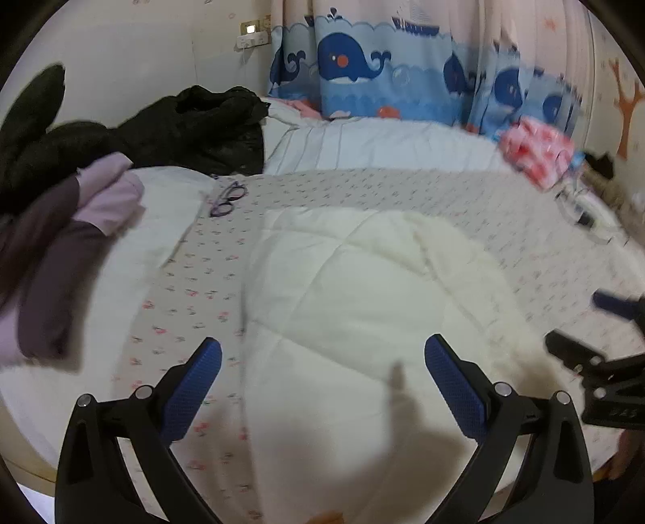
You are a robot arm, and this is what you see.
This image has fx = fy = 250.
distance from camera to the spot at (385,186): 22.3 in
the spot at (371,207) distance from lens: 20.1 in
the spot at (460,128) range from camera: 34.7 in
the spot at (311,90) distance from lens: 33.3 in
